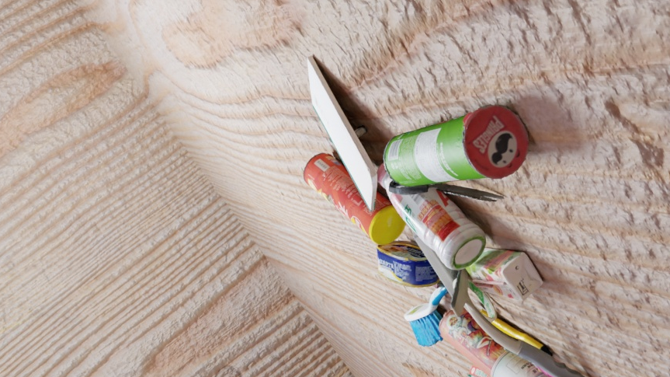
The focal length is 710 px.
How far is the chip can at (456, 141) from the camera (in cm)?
79.2
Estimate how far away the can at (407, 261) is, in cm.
119.3
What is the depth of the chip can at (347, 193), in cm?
121.7
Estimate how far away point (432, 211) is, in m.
0.947
